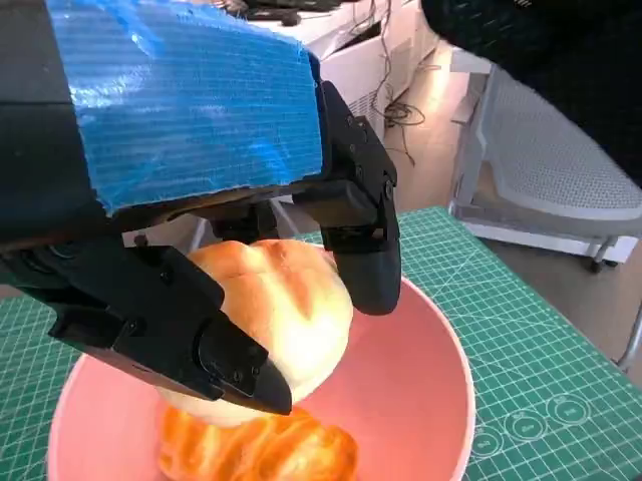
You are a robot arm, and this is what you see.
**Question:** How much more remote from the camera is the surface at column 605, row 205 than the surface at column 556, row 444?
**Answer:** ~642 millimetres

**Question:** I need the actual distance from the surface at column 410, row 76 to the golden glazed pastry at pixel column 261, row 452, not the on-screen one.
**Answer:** ~2922 millimetres

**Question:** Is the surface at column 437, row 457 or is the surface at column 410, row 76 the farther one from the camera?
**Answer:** The surface at column 410, row 76

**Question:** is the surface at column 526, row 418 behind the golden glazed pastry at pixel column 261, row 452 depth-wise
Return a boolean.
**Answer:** True

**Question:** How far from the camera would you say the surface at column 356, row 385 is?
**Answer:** ~258 millimetres

